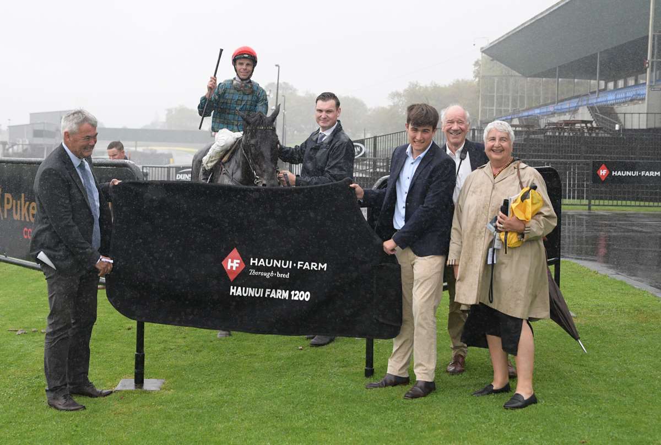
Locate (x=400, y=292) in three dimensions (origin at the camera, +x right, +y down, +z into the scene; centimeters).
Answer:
(53, 53, 538)

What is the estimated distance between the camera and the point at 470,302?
5.09 metres

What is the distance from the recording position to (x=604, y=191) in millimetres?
26438

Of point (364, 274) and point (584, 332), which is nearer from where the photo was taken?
point (364, 274)

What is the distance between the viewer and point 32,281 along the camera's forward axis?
10.5m

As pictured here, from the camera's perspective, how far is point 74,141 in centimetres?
500

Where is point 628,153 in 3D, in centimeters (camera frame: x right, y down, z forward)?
(1258, -290, 2991)

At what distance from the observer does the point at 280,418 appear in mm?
4844

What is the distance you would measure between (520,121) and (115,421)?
158 feet

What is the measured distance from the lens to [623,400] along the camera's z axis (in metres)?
5.09

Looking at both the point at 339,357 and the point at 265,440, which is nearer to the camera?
the point at 265,440

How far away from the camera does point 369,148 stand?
1321 inches

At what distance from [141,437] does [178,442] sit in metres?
0.26

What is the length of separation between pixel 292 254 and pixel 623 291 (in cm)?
607

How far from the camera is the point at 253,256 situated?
5309 mm

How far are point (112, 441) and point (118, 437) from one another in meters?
0.07

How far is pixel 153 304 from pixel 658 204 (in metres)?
25.1

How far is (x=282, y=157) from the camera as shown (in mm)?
7117

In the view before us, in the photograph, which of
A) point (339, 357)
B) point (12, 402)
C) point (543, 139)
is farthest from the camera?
point (543, 139)

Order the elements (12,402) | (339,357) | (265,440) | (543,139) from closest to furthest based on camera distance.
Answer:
(265,440) < (12,402) < (339,357) < (543,139)

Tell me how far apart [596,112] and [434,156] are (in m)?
39.4

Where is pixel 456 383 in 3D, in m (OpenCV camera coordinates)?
(1.01, 1.30, 5.71)

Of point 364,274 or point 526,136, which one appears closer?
point 364,274
